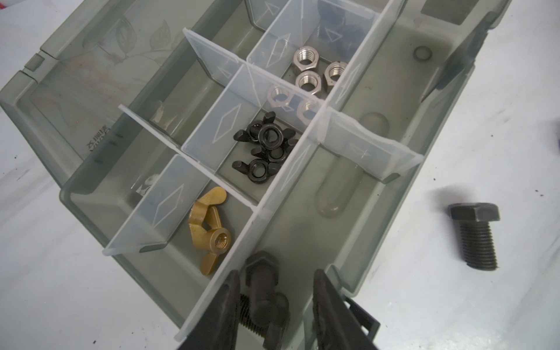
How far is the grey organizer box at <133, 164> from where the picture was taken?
about 0.179 meters
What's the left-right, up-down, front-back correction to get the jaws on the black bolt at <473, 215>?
right by 0.130 meters; up by 0.004 meters; forward by 0.040 meters
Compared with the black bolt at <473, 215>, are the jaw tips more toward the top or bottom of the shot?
bottom
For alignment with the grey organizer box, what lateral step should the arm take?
left by 0.129 meters
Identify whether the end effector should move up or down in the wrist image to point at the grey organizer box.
up
